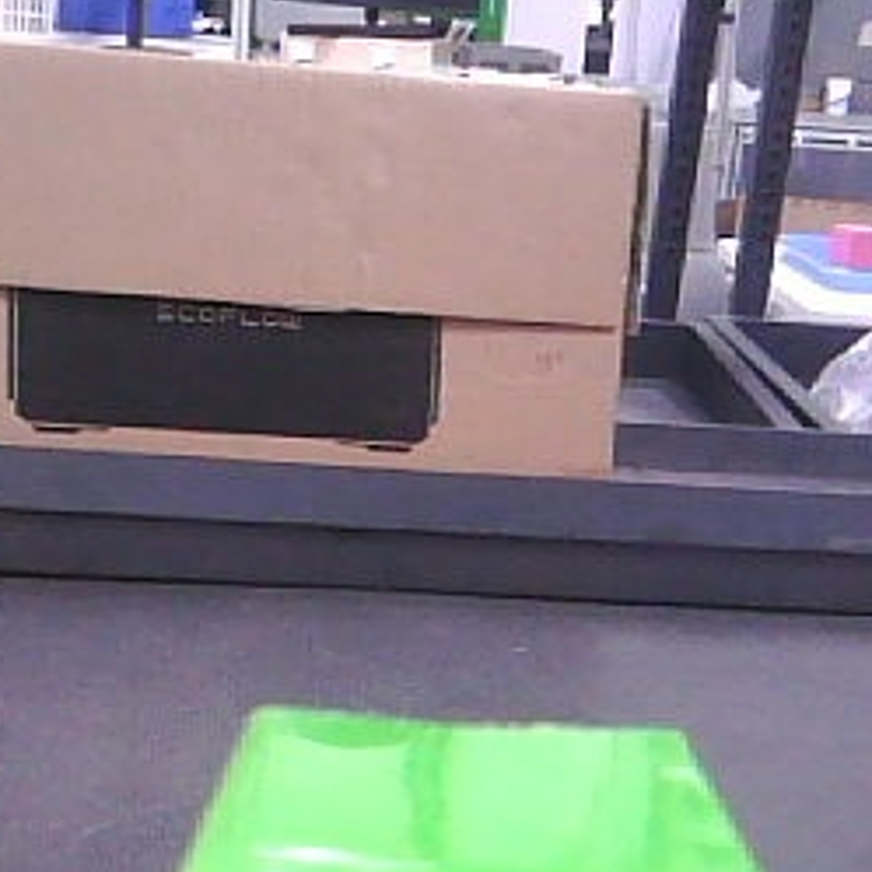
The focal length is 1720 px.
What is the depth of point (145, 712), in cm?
83.8
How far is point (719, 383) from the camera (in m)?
1.765
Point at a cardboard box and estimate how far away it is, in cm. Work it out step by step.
Position in the image: (89, 250)
Endpoints: (196, 453), (223, 62)
Size in the image = sqrt((223 - 196)**2 + (453 - 62)**2) = 392 px
Real size ~ 21.2 cm
Distance from the camera = focal length * real size / size in the image = 1720 * 21.2 / 392 = 93.0 cm
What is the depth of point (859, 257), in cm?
235.8
